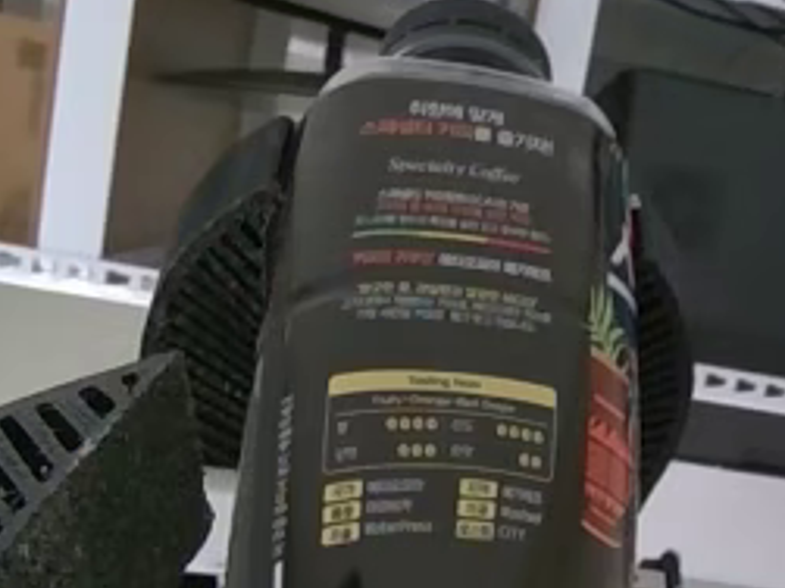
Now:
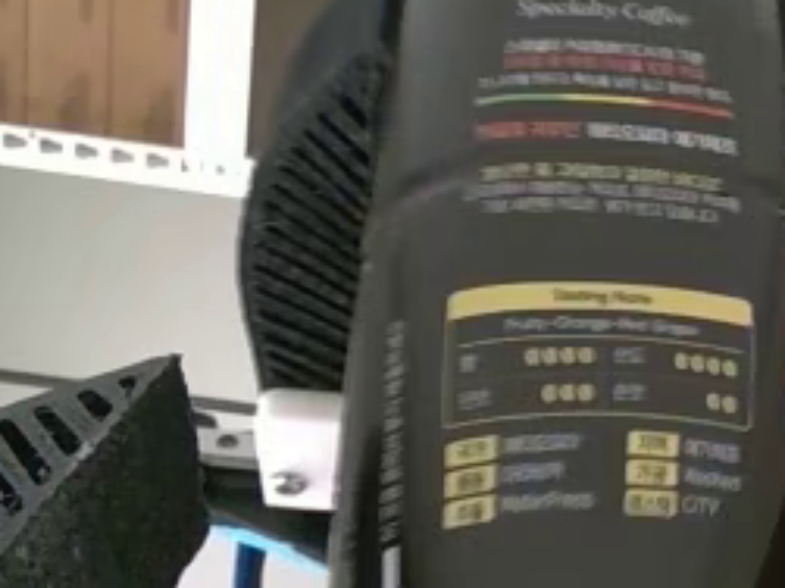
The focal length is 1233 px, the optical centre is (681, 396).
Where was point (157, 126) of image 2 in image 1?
[11, 225]
